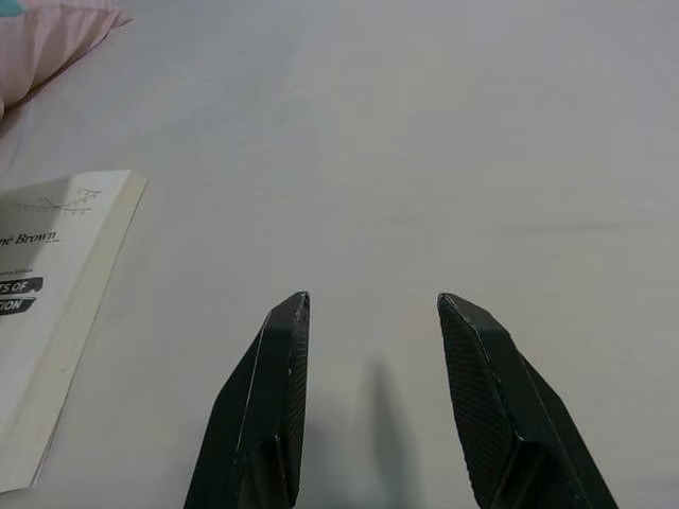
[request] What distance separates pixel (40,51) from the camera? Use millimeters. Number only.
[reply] 484
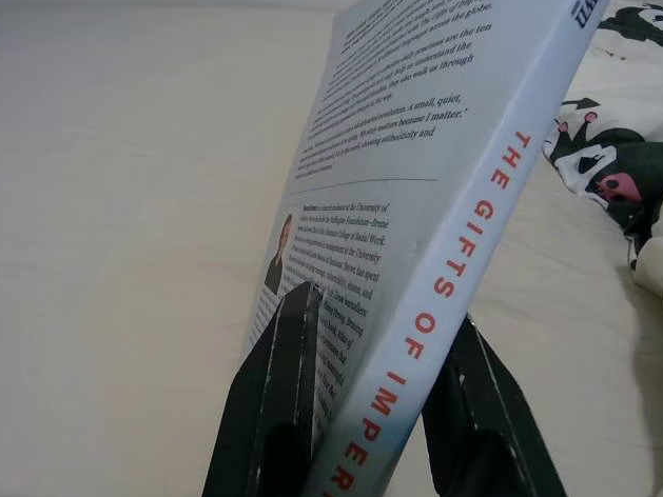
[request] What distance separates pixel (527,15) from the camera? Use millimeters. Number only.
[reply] 82
